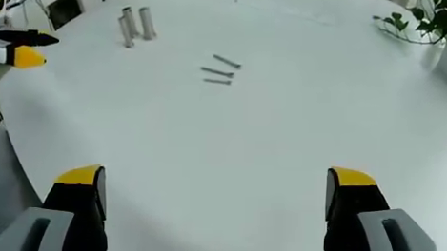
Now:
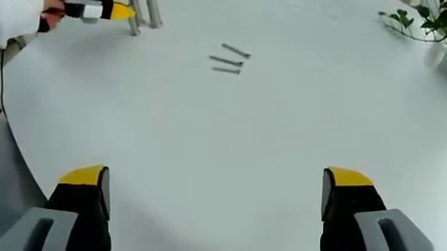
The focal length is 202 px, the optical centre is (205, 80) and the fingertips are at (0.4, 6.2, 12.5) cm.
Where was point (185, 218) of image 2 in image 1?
[179, 223]
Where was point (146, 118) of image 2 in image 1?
[139, 127]
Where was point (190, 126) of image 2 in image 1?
[182, 136]
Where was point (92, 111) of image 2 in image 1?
[88, 121]
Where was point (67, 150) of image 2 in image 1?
[64, 157]
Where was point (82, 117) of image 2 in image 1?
[79, 126]
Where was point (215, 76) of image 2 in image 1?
[207, 87]
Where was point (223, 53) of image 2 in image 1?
[215, 64]
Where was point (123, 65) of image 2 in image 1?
[117, 76]
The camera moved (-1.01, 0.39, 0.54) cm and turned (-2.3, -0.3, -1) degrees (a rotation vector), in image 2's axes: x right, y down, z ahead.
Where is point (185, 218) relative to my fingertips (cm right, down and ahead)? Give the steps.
In image 1: (179, 223)
Lens distortion: too large to triangulate
Estimated depth ~ 14.7 cm
Right of the camera ~ -1.8 cm
Down from the camera ~ 12.1 cm
Offset = (right, down, depth) - fingertips = (-1.8, 12.1, 14.7) - (0.4, 6.2, 12.5) = (-2.2, 5.9, 2.2) cm
Would the fingertips close on that exact spot? no
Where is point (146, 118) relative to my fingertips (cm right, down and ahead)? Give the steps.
In image 1: (139, 127)
Lens distortion: small
With the camera's turn undone = (139, 127) rotated by (2.3, 0.3, 1) degrees = (140, 117)
Shift in x = 140 - 146 = -6 px, too small to triangulate
Estimated depth ~ 22.9 cm
Right of the camera ~ -7.0 cm
Down from the camera ~ 4.5 cm
Offset = (right, down, depth) - fingertips = (-7.0, 4.5, 22.9) - (0.4, 6.2, 12.5) = (-7.4, -1.7, 10.4) cm
Would the fingertips close on that exact spot? no
